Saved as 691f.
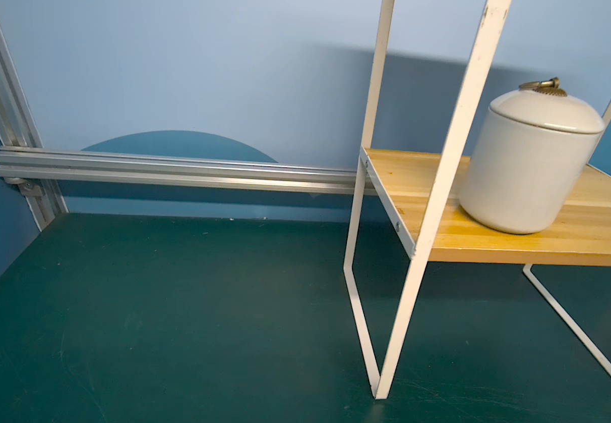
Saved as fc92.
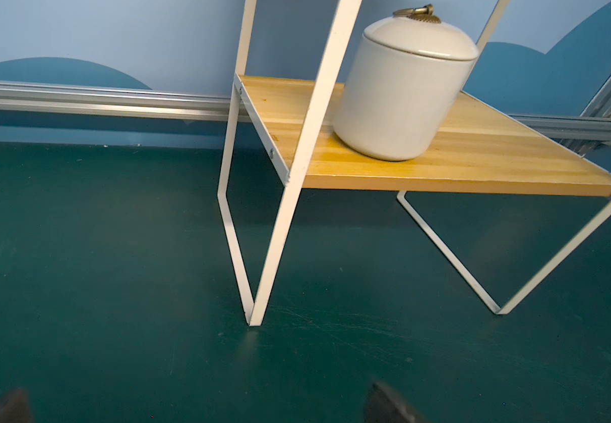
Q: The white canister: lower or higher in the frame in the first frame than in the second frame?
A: lower
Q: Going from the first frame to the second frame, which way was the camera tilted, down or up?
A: down
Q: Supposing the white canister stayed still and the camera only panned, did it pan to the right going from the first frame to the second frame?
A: yes
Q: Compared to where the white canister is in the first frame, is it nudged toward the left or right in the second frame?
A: left
